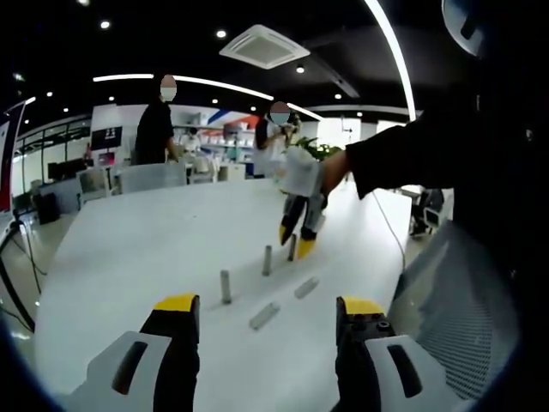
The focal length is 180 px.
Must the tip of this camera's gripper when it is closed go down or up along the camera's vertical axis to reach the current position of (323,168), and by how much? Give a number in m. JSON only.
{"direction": "up", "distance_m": 0.138}

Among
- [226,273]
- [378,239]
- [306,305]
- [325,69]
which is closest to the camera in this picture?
[226,273]

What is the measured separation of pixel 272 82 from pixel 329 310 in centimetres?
447.6

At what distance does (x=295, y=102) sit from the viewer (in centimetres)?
440.9

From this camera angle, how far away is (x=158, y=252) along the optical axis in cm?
34.8

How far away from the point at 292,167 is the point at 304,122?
5889mm

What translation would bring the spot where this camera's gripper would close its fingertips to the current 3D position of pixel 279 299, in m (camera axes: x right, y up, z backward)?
(0.008, -0.079, -0.151)

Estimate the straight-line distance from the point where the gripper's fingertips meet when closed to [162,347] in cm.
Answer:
8.2

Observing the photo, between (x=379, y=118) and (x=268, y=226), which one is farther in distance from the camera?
(x=379, y=118)

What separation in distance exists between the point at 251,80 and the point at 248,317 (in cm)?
443.5

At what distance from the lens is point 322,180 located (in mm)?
310

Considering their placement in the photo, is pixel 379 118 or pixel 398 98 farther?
pixel 379 118

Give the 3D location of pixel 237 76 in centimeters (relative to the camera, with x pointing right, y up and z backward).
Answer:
(-77.3, 301.6, -312.6)

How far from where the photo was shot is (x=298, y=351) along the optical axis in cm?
17.4

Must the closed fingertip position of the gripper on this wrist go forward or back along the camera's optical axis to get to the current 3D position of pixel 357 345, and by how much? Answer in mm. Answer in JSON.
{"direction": "back", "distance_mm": 59}

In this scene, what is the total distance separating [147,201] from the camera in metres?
0.727

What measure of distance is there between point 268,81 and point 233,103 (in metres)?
1.452

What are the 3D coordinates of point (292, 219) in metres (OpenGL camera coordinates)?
(0.040, -0.011, -0.366)

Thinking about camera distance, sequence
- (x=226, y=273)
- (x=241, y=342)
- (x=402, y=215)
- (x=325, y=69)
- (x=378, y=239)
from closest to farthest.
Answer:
(x=241, y=342)
(x=226, y=273)
(x=378, y=239)
(x=402, y=215)
(x=325, y=69)

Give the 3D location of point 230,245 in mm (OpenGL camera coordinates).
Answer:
(-100, -77, -423)

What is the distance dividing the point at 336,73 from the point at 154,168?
3562mm

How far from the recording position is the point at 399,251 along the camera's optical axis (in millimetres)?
437

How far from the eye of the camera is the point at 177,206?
684mm

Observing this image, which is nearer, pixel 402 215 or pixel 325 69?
pixel 402 215

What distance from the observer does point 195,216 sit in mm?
586

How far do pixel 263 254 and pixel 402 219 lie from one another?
78.7cm

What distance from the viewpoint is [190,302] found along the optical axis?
8.9 centimetres
